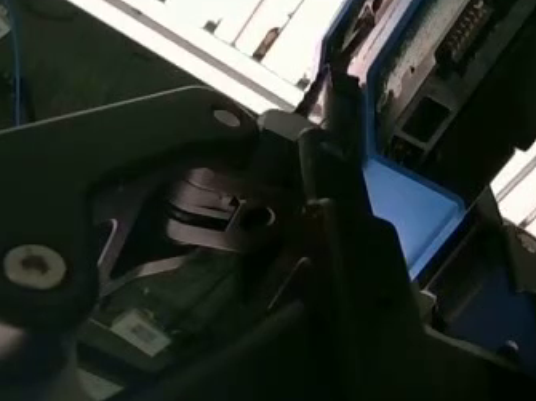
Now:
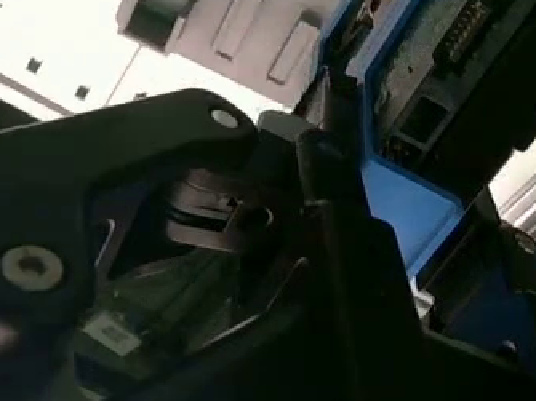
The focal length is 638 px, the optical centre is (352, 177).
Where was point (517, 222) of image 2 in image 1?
out of view
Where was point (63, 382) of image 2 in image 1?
on the gripper
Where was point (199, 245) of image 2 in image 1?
on the gripper
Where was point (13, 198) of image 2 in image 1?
on the gripper
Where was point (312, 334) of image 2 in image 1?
on the gripper
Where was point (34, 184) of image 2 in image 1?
on the gripper
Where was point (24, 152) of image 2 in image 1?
on the gripper
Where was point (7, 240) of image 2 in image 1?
on the gripper
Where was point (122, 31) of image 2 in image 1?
out of view
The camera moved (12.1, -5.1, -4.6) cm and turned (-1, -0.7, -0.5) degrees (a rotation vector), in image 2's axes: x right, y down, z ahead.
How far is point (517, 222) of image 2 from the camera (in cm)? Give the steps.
Same point in image 1: out of view, so can't triangulate
Depth by eye ≈ 59.3 cm
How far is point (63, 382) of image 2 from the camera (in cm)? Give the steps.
Same point in image 1: it moves with the camera, so can't triangulate
Depth by eye ≈ 6.8 cm
